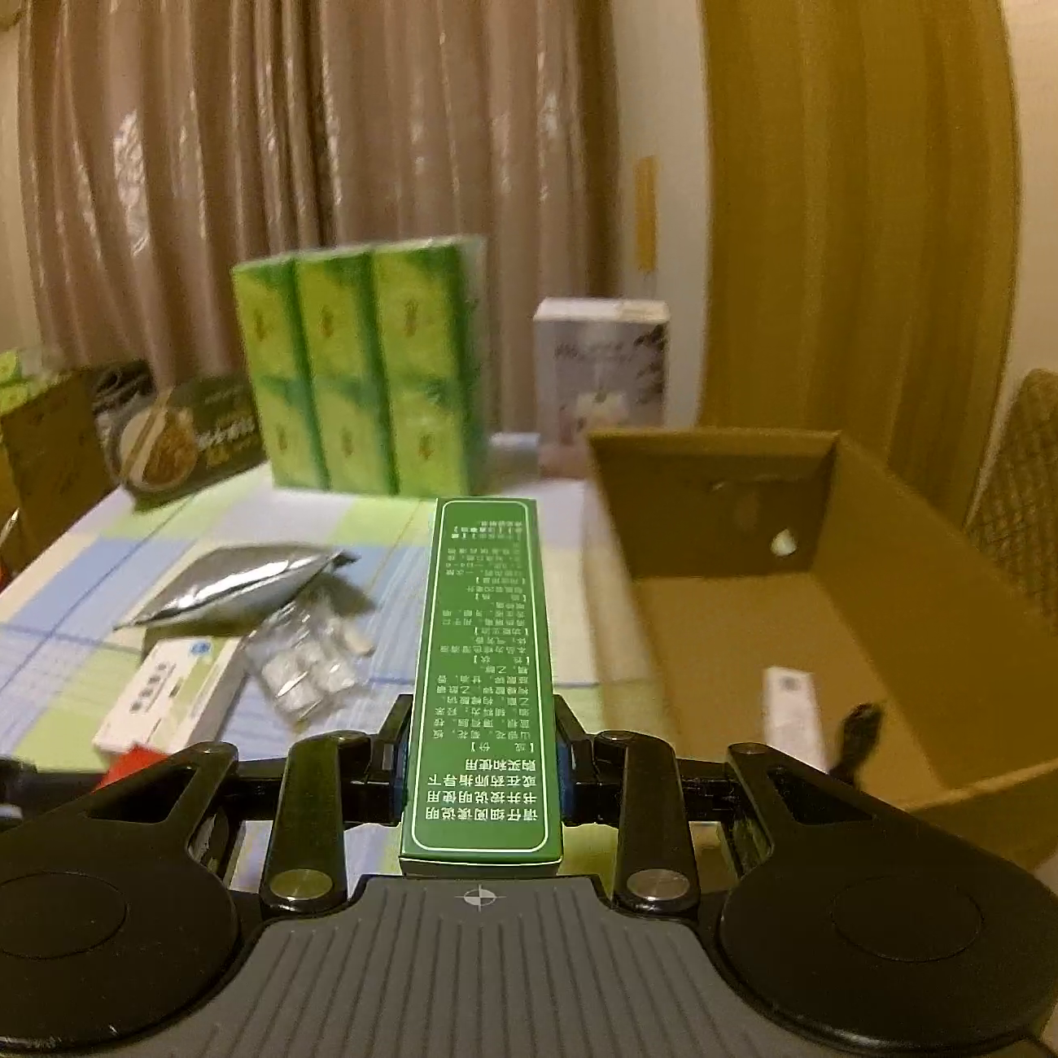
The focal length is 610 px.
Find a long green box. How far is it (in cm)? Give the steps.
Pixel: (485, 676)
Opposite edges: (416, 682), (552, 682)
Size in pixels = 552 - 416 = 136 px
True size ~ 2.6 cm
Depth = focal length * true size / size in pixels = 610 * 2.6 / 136 = 11.7 cm
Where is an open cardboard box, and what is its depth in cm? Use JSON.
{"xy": [888, 587], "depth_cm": 35.3}
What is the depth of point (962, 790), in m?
0.141
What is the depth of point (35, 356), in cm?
118.2
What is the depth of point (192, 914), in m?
0.049
